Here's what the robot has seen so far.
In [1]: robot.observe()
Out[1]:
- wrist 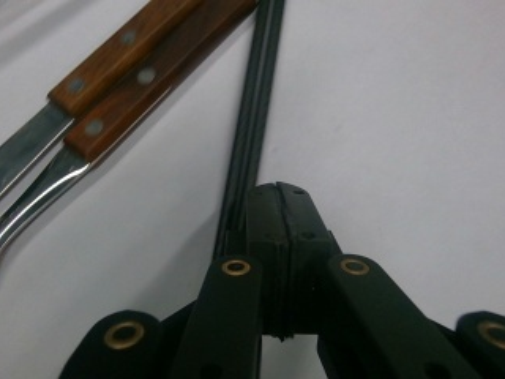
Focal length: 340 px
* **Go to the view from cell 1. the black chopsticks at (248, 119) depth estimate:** 13 centimeters.
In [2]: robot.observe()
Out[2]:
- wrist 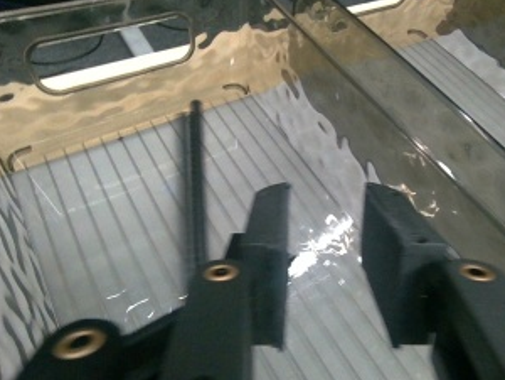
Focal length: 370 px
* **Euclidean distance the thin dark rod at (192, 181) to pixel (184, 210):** 2 centimeters.
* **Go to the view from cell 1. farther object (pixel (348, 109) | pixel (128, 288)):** Pixel (348, 109).
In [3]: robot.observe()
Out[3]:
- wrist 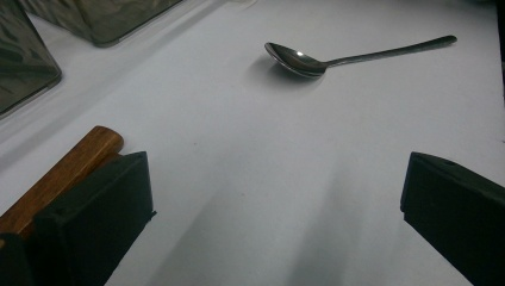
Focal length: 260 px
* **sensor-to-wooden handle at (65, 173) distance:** 12 centimeters.
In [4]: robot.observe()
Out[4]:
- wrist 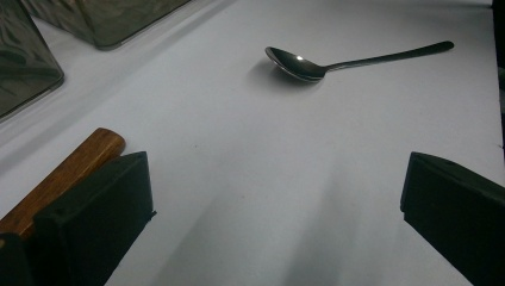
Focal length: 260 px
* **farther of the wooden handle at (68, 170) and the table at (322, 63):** The table.
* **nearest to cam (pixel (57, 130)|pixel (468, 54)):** Pixel (57, 130).
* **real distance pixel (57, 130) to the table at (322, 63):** 18 centimeters.
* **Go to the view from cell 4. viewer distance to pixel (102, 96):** 16 centimeters.
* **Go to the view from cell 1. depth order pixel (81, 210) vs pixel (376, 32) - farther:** Pixel (376, 32).
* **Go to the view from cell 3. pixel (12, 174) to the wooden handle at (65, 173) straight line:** 3 centimeters.
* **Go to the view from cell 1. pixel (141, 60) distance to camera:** 13 centimeters.
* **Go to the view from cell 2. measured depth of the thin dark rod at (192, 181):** 22 centimeters.
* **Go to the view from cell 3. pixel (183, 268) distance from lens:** 11 centimeters.
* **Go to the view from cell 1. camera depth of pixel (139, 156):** 12 centimeters.
